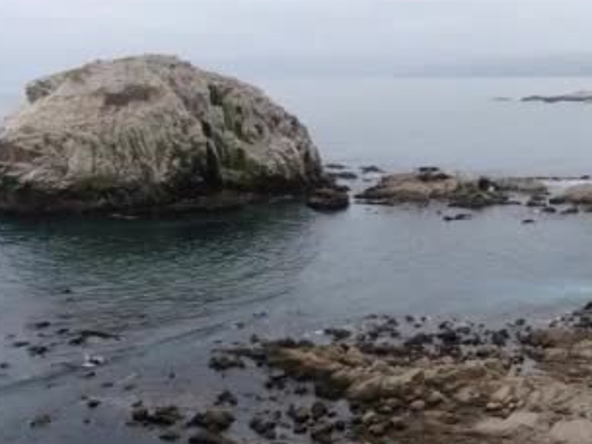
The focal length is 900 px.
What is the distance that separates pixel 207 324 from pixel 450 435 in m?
20.0

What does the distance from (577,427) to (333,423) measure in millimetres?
9823

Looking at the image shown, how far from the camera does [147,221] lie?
81.2m

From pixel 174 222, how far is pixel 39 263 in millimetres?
15730

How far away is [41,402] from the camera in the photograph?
40687 millimetres

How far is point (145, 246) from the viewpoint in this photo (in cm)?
7179

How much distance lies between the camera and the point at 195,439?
35486mm

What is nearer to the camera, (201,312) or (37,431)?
(37,431)

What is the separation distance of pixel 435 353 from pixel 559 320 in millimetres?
9736

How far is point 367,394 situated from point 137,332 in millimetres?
16469

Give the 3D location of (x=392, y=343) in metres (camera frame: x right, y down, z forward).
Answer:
(5.10, 6.45, 47.10)

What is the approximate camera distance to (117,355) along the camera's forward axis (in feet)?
153

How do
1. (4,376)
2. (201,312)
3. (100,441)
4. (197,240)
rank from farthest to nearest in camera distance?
(197,240)
(201,312)
(4,376)
(100,441)

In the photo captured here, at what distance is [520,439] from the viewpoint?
112 feet

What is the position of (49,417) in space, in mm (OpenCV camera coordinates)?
(-10262, 8232, 38798)

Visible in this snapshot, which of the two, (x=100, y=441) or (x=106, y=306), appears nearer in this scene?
(x=100, y=441)

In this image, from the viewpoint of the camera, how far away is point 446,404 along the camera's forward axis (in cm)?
3762

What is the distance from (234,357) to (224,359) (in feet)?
2.80

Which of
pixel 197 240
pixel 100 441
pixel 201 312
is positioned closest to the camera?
pixel 100 441

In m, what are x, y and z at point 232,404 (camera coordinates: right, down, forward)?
(-2.73, 7.96, 39.49)

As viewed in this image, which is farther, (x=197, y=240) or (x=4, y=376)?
(x=197, y=240)

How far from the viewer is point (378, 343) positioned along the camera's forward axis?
4702cm

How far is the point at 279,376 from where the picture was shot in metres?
42.5
